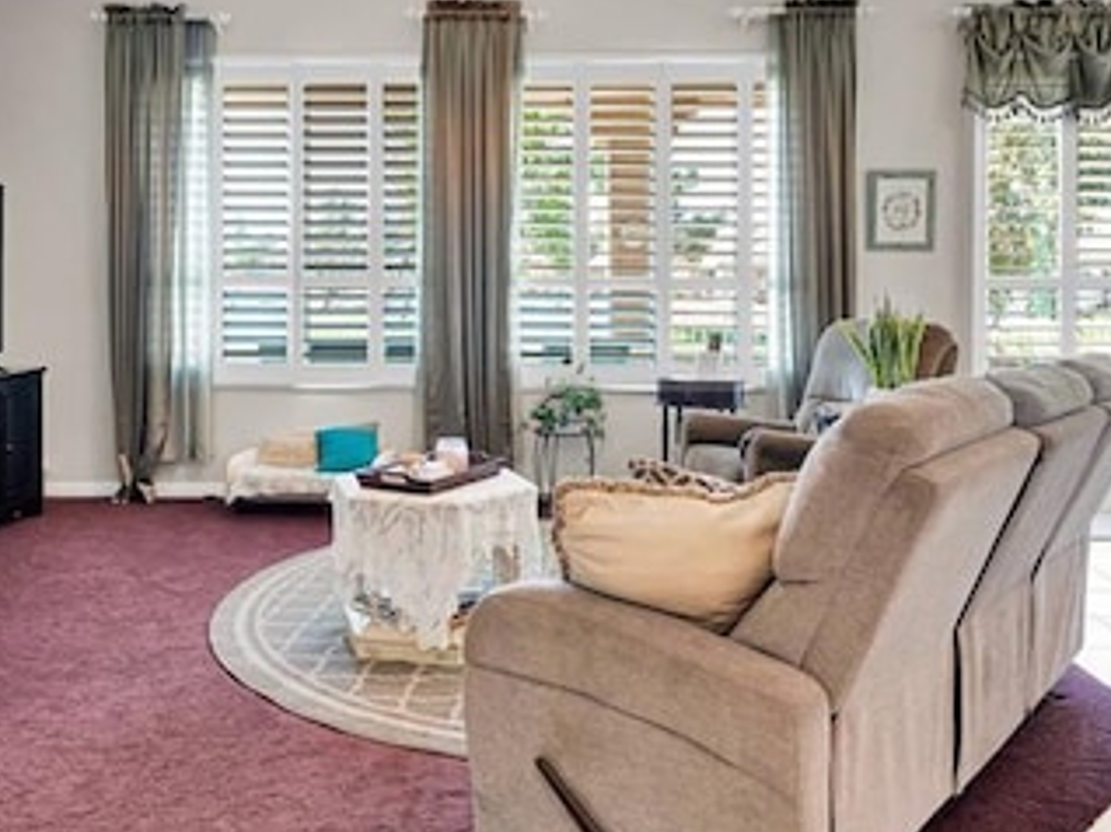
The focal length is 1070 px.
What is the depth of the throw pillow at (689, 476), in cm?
237.5
